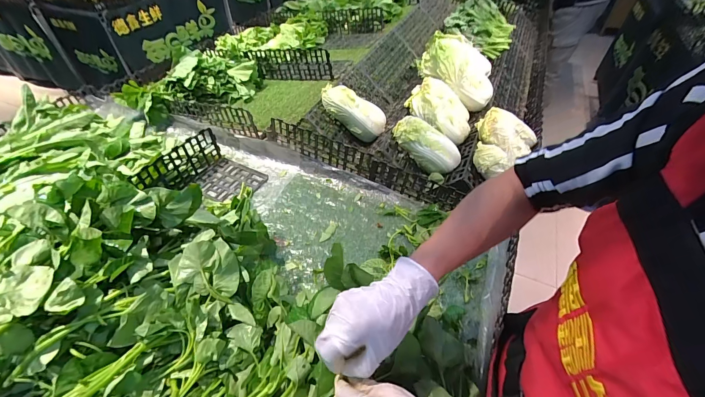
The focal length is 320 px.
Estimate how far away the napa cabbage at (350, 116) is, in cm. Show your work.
Edge pixels: (326, 85), (381, 134)
Real size ~ 20.7 cm
Size in the image = sqrt((381 - 326)**2 + (134 - 85)**2) = 74 px
Distance from the camera = focal length * real size / size in the image = 320 * 20.7 / 74 = 89.5 cm
